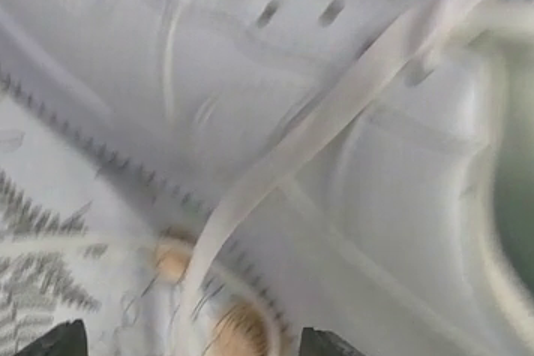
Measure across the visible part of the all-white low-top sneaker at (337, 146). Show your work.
Physical span ≈ 12.1 cm
Edges: (186, 273), (507, 4)
Span in the image = √((507 − 186)² + (273 − 4)²) = 419 px
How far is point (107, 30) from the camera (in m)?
0.17
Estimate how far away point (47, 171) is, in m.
0.22
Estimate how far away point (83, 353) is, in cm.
15.2
